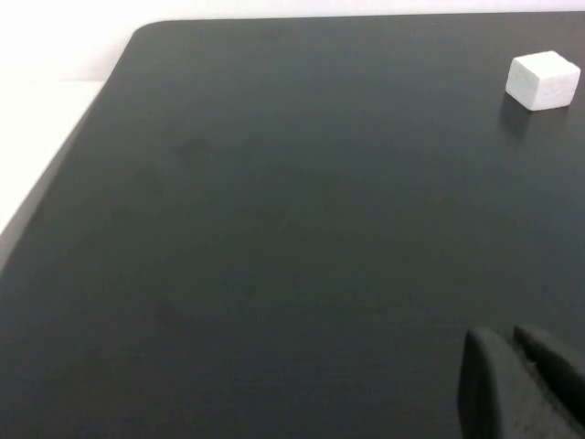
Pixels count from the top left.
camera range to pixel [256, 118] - 403 millimetres
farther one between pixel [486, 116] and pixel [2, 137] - pixel [2, 137]
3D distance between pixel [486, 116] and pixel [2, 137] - 382 millimetres
